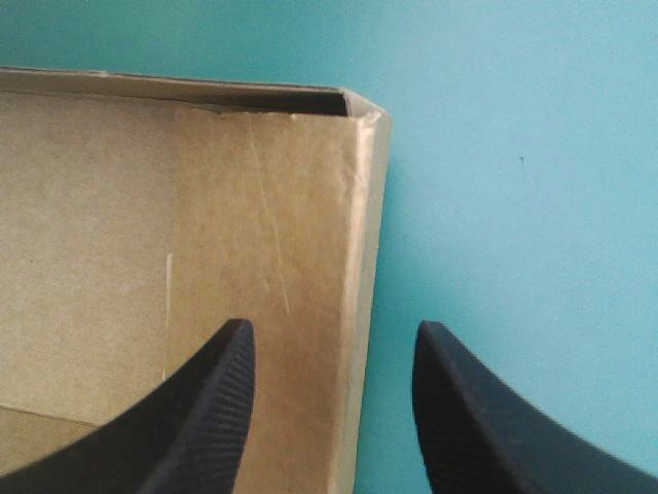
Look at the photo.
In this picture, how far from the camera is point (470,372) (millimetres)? 94
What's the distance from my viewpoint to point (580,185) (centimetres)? 25.3
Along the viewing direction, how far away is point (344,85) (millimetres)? 278
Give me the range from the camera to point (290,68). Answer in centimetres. 28.5
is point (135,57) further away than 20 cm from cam Yes
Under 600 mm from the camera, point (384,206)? Yes
